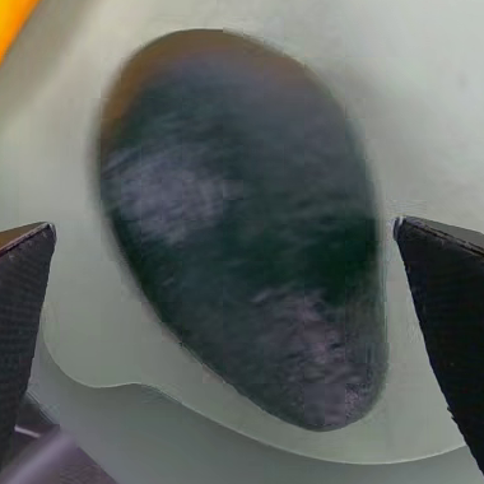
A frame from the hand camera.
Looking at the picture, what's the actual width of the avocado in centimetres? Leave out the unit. 5.1
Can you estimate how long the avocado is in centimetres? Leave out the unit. 8.6
